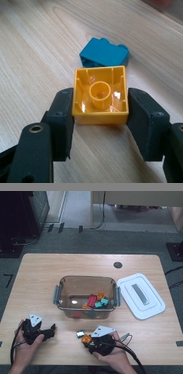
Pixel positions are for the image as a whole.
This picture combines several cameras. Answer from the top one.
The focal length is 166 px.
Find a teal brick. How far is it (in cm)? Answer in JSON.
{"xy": [103, 53], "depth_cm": 11.9}
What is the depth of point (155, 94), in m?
0.115
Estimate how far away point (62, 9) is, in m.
0.174
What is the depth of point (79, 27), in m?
0.158
